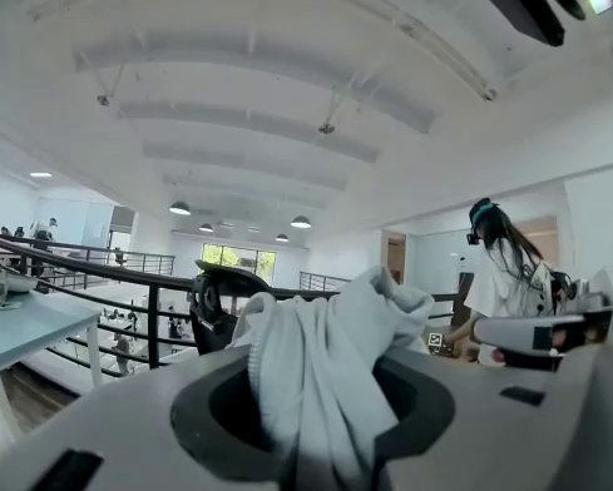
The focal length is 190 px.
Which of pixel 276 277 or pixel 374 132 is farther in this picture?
pixel 276 277

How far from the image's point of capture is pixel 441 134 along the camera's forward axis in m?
2.755

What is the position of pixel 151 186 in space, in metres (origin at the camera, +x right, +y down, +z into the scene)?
(-5.404, -2.052, 5.357)

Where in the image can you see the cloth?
(322, 386)

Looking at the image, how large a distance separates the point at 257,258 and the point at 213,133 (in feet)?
18.725

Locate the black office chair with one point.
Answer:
[218,297]

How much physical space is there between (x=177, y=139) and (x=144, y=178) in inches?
81.49

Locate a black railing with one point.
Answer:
[98, 273]

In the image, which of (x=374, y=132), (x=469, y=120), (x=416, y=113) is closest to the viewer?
(x=469, y=120)

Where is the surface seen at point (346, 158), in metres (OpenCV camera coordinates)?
(1.103, -2.423, 4.884)

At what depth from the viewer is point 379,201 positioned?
4.570 metres

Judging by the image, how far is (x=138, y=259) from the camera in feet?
18.769

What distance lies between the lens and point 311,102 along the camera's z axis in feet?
10.299

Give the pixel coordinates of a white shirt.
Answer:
(513, 287)

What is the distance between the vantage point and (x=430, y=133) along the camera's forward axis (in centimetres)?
300.3

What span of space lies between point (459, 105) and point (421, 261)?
469.9 centimetres

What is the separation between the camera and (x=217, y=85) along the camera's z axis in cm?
274.6

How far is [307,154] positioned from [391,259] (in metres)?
4.439

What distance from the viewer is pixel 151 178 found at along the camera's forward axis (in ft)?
17.122

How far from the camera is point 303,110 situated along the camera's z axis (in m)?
3.403

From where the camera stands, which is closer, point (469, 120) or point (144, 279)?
point (144, 279)
